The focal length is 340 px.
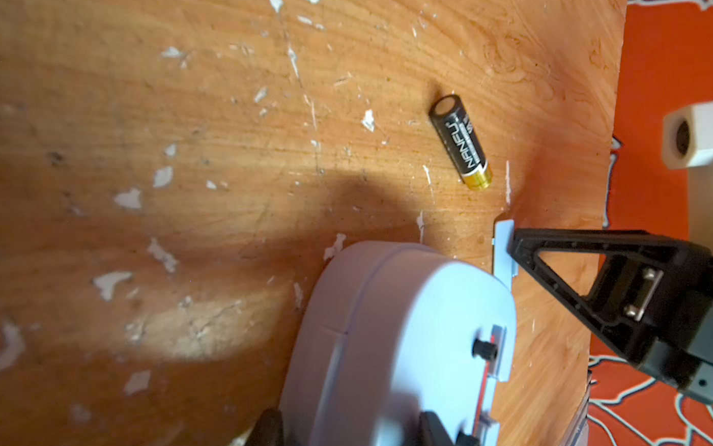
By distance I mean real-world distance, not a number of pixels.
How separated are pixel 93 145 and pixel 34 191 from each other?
0.041ft

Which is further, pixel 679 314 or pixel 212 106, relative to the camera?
pixel 679 314

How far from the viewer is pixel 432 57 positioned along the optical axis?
0.15 meters

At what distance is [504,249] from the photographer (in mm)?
227

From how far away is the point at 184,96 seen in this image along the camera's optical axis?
8.0 centimetres

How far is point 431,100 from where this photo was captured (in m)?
0.15

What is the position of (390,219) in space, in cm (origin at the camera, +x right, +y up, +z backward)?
(1.4, 0.1, -13.9)

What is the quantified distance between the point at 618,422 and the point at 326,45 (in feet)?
2.38

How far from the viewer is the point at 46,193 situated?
6.4 centimetres

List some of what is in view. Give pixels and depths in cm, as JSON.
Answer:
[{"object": "black-gold battery", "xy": [460, 149], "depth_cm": 15.8}]

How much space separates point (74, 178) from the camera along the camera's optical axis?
0.07m

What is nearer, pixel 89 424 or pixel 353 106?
pixel 89 424

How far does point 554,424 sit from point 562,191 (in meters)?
0.26

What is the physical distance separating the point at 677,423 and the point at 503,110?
0.61m

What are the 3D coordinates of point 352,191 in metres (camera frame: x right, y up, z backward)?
(-0.001, 0.010, -0.122)

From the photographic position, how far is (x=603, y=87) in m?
0.41

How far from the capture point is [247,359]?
0.10m

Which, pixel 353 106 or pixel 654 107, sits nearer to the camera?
pixel 353 106
